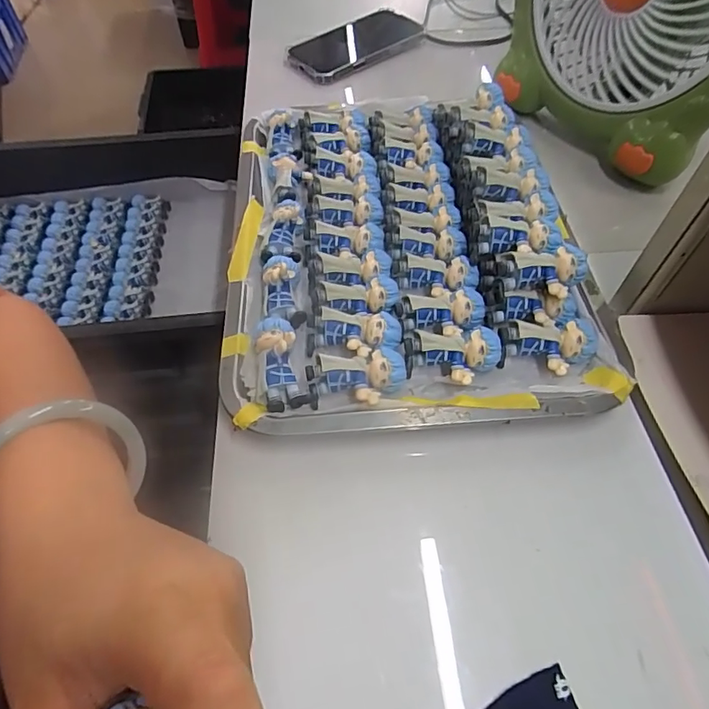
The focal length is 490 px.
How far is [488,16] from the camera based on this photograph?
610mm

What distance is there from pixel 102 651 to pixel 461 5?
770 millimetres

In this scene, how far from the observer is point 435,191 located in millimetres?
397

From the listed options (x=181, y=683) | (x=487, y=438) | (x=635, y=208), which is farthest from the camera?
(x=635, y=208)

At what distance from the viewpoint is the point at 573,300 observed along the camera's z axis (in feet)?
1.083

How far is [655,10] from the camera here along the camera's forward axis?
361 millimetres

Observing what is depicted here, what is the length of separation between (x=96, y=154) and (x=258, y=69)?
380 millimetres

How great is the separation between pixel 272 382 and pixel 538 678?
0.672 feet

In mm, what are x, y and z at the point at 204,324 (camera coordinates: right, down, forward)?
(-176, -35, 573)

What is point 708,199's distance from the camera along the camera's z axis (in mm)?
260

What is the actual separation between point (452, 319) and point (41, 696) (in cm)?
27.5

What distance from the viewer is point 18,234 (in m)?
0.804

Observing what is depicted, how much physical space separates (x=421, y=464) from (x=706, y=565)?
0.155 meters

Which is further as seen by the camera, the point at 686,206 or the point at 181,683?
the point at 686,206

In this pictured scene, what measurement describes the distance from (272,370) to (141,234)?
625mm

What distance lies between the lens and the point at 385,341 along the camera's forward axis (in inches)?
12.39

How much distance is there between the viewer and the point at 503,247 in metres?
0.337

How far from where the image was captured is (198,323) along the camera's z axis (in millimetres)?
575

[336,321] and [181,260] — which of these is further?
[181,260]

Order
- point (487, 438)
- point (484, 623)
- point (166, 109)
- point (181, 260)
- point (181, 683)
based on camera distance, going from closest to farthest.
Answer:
point (181, 683) → point (484, 623) → point (487, 438) → point (181, 260) → point (166, 109)

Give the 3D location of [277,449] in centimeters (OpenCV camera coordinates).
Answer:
(-4.8, 5.8, 30.0)

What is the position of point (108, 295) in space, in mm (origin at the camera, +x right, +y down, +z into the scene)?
(-368, -88, 730)
